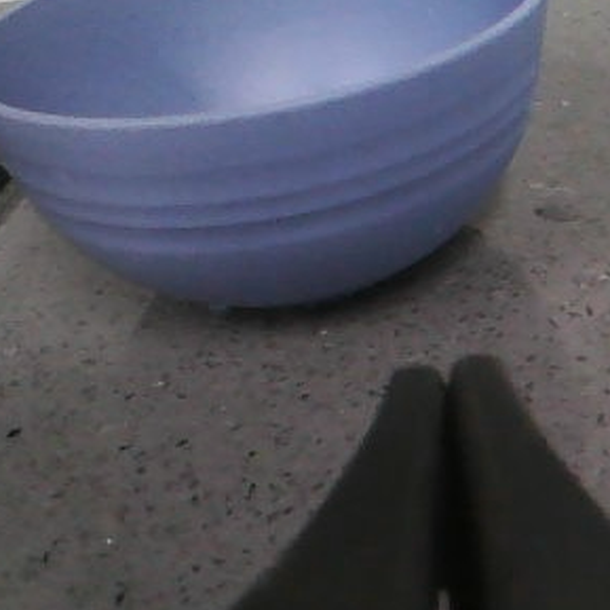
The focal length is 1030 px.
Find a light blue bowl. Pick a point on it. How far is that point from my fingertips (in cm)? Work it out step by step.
Where the fingertips would meet: pixel (459, 438), depth ≈ 11.7 cm
Light blue bowl: pixel (256, 117), depth ≈ 19.9 cm
Ahead = object depth - fingertip depth = 19.9 - 11.7 = 8.2 cm
Right of the fingertips ≈ -3.9 cm
Down from the fingertips ≈ -4.0 cm
Distance = sqrt(ahead^2 + right^2 + down^2) = sqrt(8.2^2 + (-3.9)^2 + (-4.0)^2) = 9.9 cm
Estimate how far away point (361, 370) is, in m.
0.243
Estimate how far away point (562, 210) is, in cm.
29.9
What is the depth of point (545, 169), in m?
0.322
